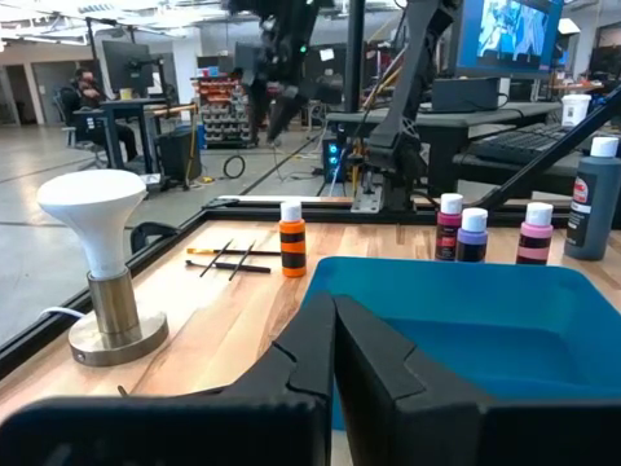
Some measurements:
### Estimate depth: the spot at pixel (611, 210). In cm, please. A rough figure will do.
The depth is 56 cm.

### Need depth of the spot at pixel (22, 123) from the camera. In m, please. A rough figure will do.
Roughly 4.80 m from the viewpoint.

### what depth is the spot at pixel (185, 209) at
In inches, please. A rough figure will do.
I'd estimate 115 in.

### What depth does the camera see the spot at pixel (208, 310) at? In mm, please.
About 485 mm from the camera.

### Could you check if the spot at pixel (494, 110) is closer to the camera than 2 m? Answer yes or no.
Yes

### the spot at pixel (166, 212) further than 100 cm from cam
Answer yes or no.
Yes

